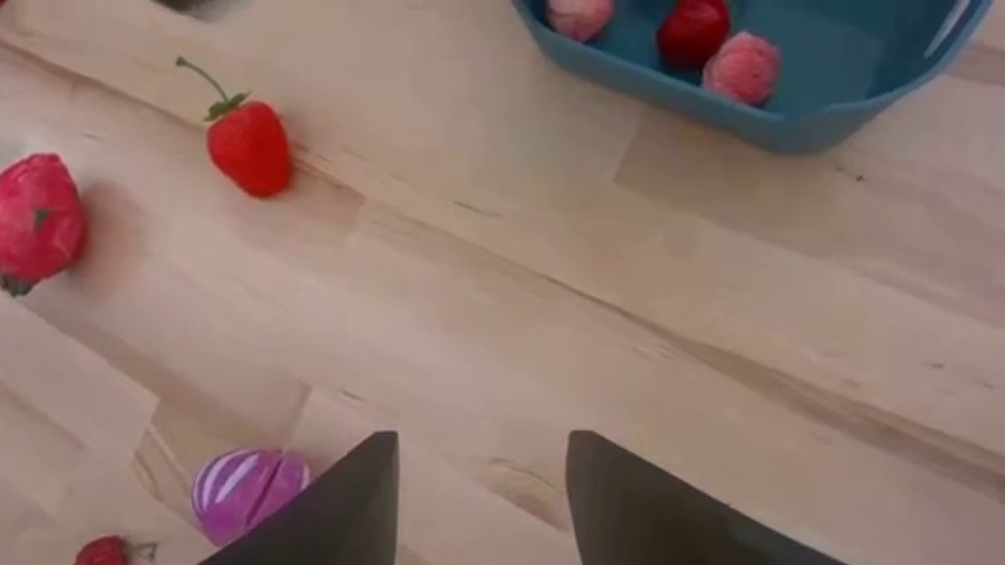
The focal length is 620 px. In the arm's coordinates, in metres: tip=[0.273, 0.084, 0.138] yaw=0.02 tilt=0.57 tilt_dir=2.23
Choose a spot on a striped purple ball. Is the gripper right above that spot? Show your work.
Striped purple ball: pixel (251, 480)
Spot straight below the gripper: (595, 423)
Offset right in the picture: about -0.132 m
Offset up in the picture: about -0.023 m
Picture right, in the arm's axes = (cos(yaw), sin(yaw)) = (cos(0.02), sin(0.02)) = (1.000, 0.020)
Picture up, in the arm's axes = (-sin(yaw), cos(yaw)) = (-0.020, 1.000)
Move = offset right * picture right + offset up * picture up = -0.132 * (1.000, 0.020) + (-0.023) * (-0.020, 1.000) = (-0.132, -0.026) m
Target = tip + move = (0.273, 0.084) + (-0.132, -0.026) = (0.141, 0.058) m
Length of the move = sqrt((-0.132)^2 + (-0.026)^2) = 0.135 m
Lined up (within 0.02 m)? 0.135 >= 0.02, so no
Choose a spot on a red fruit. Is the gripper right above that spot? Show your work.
Red fruit: pixel (245, 135)
Spot straight below the gripper: (595, 423)
Offset right in the picture: about -0.150 m
Offset up in the picture: about 0.132 m
Picture right, in the arm's axes = (cos(yaw), sin(yaw)) = (cos(0.02), sin(0.02)) = (1.000, 0.020)
Picture up, in the arm's axes = (-sin(yaw), cos(yaw)) = (-0.020, 1.000)
Move = offset right * picture right + offset up * picture up = -0.150 * (1.000, 0.020) + 0.132 * (-0.020, 1.000) = (-0.153, 0.129) m
Target = tip + move = (0.273, 0.084) + (-0.153, 0.129) = (0.120, 0.213) m
Length of the move = sqrt((-0.153)^2 + 0.129^2) = 0.200 m
Lined up (within 0.02 m)? 0.200 >= 0.02, so no
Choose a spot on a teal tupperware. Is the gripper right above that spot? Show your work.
Teal tupperware: pixel (865, 48)
Spot straight below the gripper: (595, 423)
Offset right in the picture: about 0.103 m
Offset up in the picture: about 0.140 m
Picture right, in the arm's axes = (cos(yaw), sin(yaw)) = (cos(0.02), sin(0.02)) = (1.000, 0.020)
Picture up, in the arm's axes = (-sin(yaw), cos(yaw)) = (-0.020, 1.000)
Move = offset right * picture right + offset up * picture up = 0.103 * (1.000, 0.020) + 0.140 * (-0.020, 1.000) = (0.100, 0.142) m
Target = tip + move = (0.273, 0.084) + (0.100, 0.142) = (0.373, 0.226) m
Length of the move = sqrt(0.100^2 + 0.142^2) = 0.174 m
Lined up (within 0.02 m)? 0.174 >= 0.02, so no
